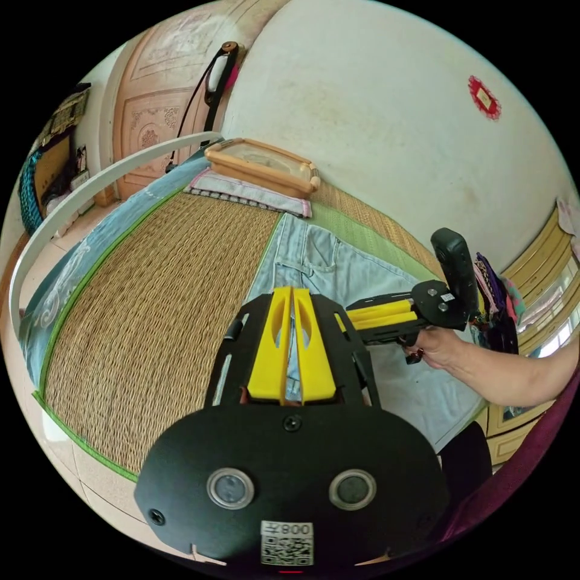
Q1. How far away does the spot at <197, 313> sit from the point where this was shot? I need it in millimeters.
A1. approx. 279 millimeters

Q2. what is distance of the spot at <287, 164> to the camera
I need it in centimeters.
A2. approx. 74.7 centimeters

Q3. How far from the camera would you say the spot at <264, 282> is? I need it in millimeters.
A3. approx. 359 millimeters

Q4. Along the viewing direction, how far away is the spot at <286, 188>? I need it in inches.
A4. approx. 22.7 inches

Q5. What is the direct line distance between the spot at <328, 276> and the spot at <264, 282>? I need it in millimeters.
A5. approx. 176 millimeters

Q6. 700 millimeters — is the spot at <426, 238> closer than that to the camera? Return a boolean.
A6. false

